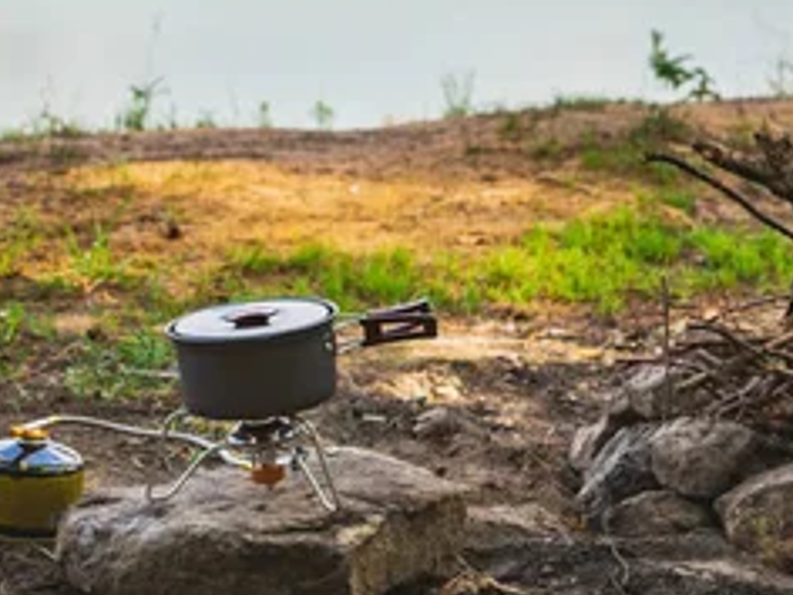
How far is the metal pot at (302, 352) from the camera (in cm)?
222.3
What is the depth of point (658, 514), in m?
2.547
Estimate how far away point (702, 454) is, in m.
2.561
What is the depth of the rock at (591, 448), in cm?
282.0
